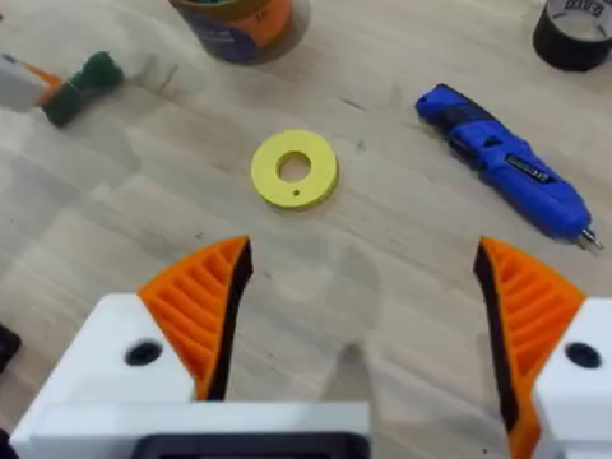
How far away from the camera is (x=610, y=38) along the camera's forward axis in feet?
1.446

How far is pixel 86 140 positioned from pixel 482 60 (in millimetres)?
460

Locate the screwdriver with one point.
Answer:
(506,161)

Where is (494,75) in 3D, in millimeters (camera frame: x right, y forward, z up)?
(210, 501, 172)

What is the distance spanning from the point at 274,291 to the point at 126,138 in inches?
9.95

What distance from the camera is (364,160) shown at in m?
0.493

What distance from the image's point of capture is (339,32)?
0.552 metres

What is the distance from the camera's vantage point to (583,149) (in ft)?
1.500

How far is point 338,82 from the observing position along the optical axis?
0.530 metres

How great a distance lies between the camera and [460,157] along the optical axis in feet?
1.559

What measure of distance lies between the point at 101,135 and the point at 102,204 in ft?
0.284

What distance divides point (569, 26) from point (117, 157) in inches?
20.88

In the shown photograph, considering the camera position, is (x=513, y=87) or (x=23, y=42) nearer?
(x=513, y=87)

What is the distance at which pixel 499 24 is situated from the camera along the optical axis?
52.2 cm

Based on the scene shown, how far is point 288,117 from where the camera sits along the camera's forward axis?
0.524 meters

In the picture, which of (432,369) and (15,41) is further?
(15,41)

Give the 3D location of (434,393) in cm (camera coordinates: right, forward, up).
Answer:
(11.4, 40.8, -14.6)
